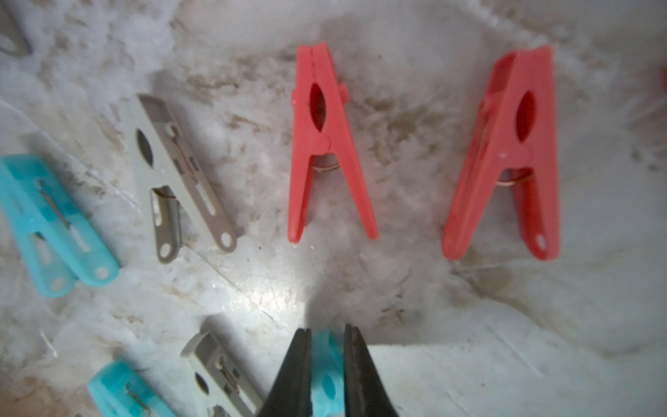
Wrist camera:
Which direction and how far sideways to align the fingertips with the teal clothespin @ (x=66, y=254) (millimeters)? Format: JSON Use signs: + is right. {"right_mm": -104}
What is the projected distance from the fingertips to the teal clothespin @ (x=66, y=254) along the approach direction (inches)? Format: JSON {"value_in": 0.4}
